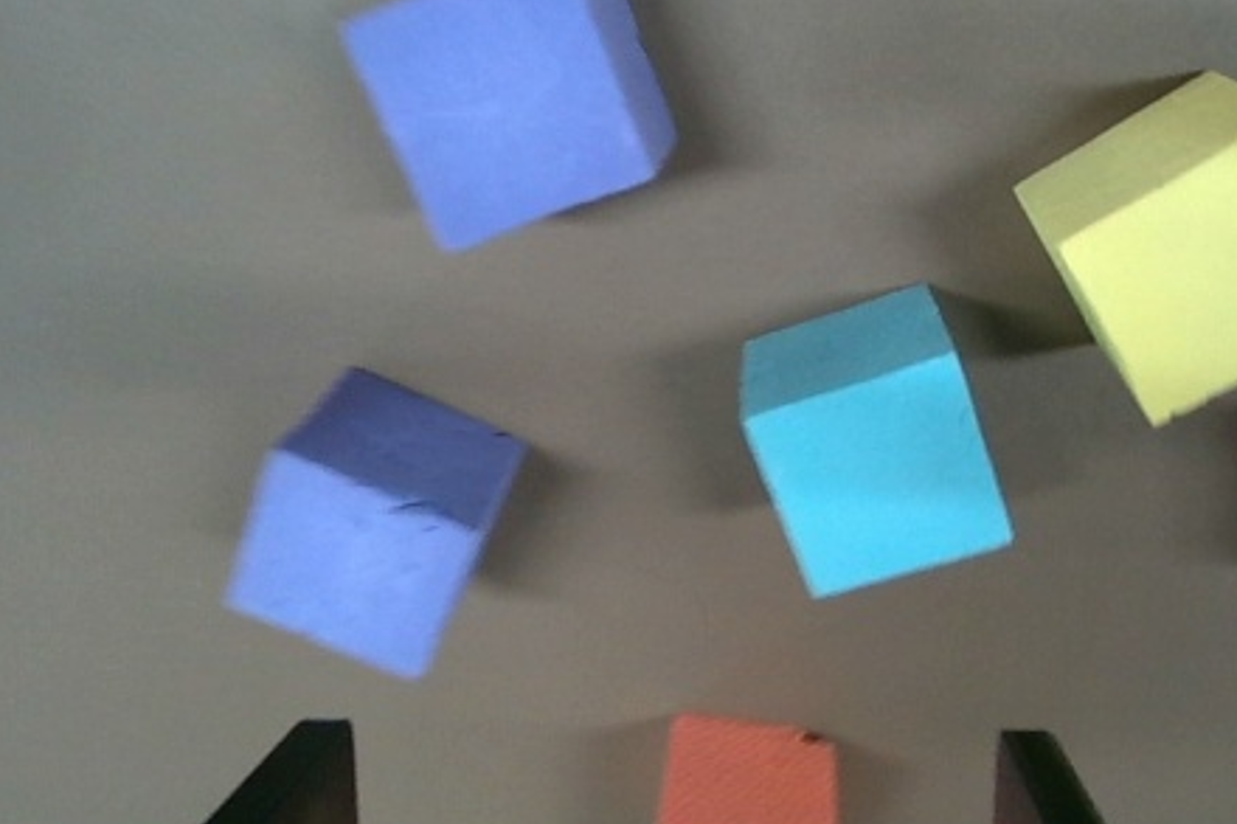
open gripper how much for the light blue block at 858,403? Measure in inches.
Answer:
Maybe 2.4 in.
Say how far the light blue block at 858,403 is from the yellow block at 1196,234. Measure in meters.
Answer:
roughly 0.094 m
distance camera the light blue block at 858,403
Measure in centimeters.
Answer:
The camera is 29.1 cm from the light blue block at 858,403.
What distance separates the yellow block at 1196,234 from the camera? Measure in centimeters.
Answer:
Looks like 27.0 cm.
